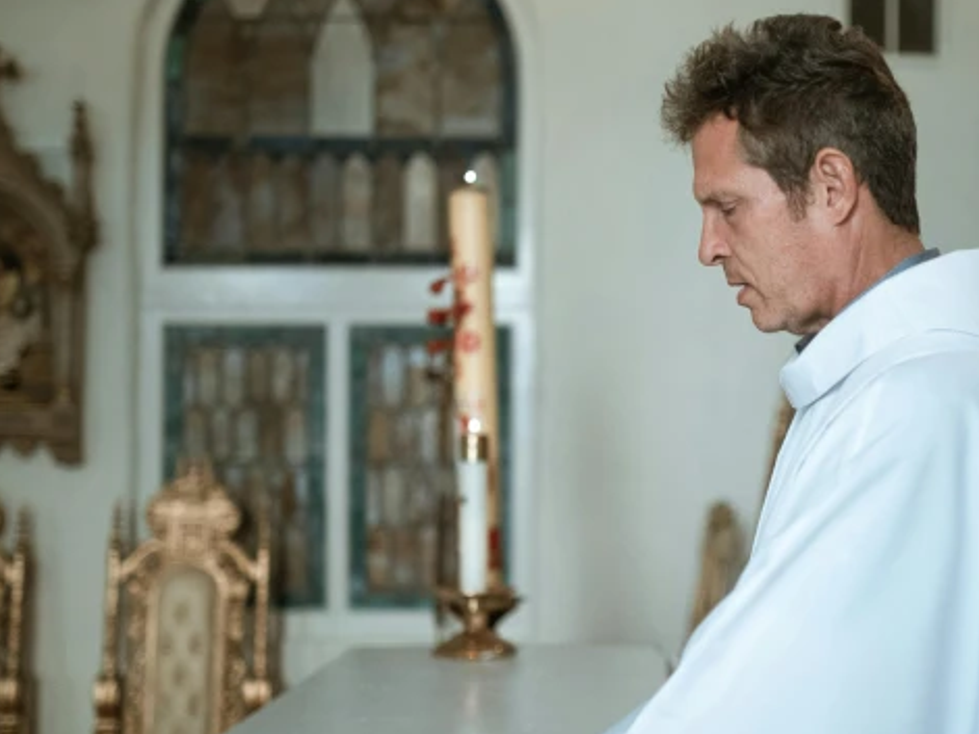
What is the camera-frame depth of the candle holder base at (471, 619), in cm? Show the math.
Edges: (437, 601), (519, 601)
True size across the view ≈ 17.9 cm
Apparent size = 519 − 437 = 82 px
Focal length ≈ 1530 px
Distance from the camera = focal length × true size ÷ apparent size = 1530 × 17.9 ÷ 82 = 334.0 cm
